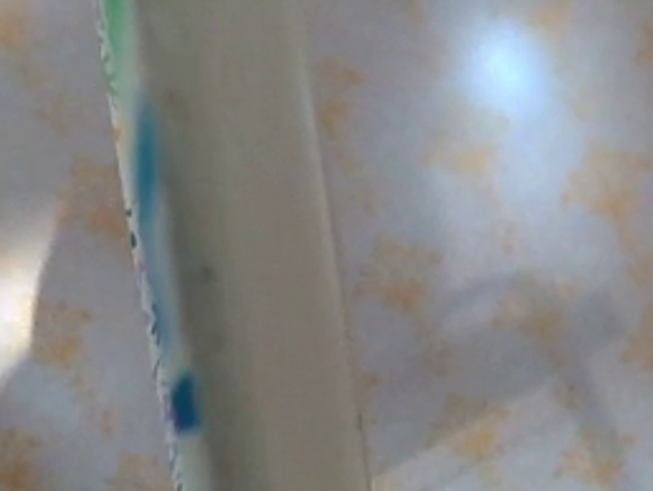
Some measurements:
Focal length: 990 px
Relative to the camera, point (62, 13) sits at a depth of 573 mm.
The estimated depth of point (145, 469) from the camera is 655 mm.
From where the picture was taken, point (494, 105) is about 599 mm away.
